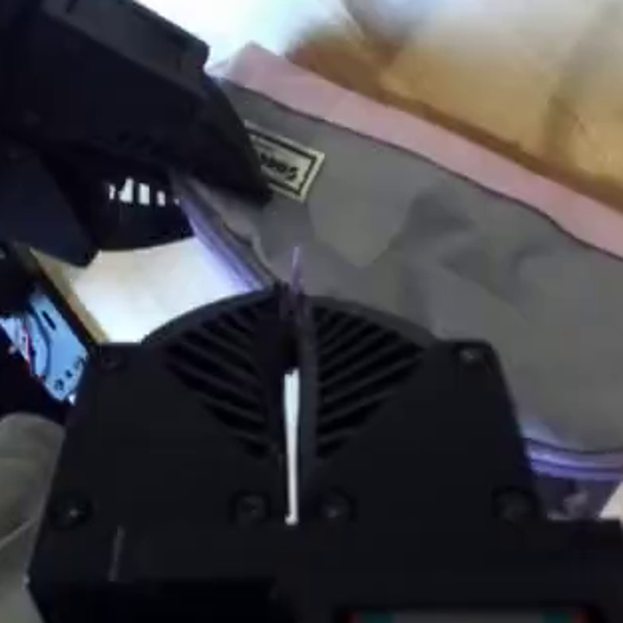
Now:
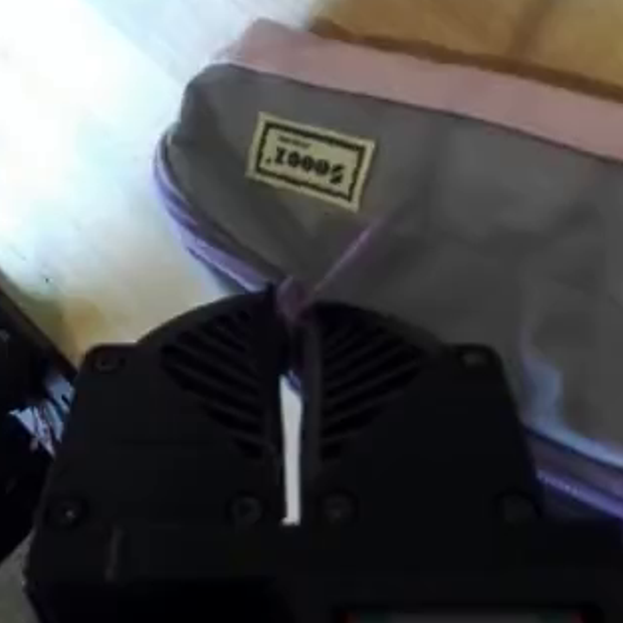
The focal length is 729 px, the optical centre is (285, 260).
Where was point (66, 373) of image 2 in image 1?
[50, 294]
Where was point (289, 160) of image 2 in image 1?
[259, 159]
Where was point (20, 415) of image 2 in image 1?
[4, 322]
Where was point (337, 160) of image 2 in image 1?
[293, 163]
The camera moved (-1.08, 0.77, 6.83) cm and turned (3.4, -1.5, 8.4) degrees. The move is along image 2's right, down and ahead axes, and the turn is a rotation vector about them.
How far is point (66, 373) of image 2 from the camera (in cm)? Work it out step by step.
Same point in image 1: (50, 294)
Lens distortion: small
With the camera's turn undone = (50, 294) rotated by (-3.4, 1.5, -8.4) degrees = (80, 370)
Disparity in x = 80 − 66 = 14 px
Pixels from centre = 80 − 285 = -205 px
Depth = (focal length × move right − pixels from centre × move ahead) ÷ disparity = (729 × (-1.08) − (-205) × 6.83) ÷ 14 = (-787.32 − (-1400.15)) ÷ 14 = 612.83 ÷ 14 = 43.8 cm
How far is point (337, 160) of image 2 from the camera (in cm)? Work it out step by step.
Same point in image 1: (293, 163)
Lens distortion: small
With the camera's turn undone = (293, 163) rotated by (-3.4, 1.5, -8.4) degrees = (301, 205)
Disparity in y = 205 − 160 = 45 px
Pixels from centre = 205 − 260 = -55 px
Depth = (focal length × move down − pixels from centre × move ahead) ÷ disparity = (729 × 0.77 − (-55) × 6.83) ÷ 45 = (561.33 − (-375.65)) ÷ 45 = 936.98 ÷ 45 = 20.8 cm
